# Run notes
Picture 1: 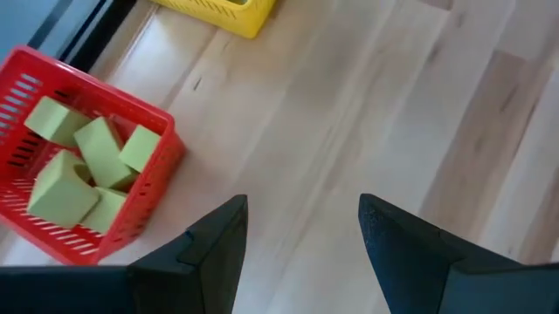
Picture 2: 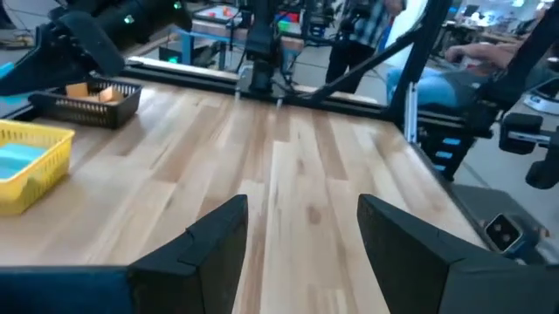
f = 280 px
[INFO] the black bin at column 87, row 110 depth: 18.5 inches
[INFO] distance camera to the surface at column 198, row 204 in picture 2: 14.7 inches
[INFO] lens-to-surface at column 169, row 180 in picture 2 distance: 15.9 inches
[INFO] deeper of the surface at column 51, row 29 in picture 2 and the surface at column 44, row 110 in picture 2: The surface at column 44, row 110 in picture 2
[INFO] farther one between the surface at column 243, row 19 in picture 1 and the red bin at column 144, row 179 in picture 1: The surface at column 243, row 19 in picture 1
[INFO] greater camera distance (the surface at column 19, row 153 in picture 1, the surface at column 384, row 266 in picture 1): The surface at column 19, row 153 in picture 1
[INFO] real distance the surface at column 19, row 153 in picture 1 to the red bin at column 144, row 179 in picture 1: 5.8 inches
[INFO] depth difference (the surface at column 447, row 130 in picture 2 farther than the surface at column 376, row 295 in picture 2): 17.7 inches
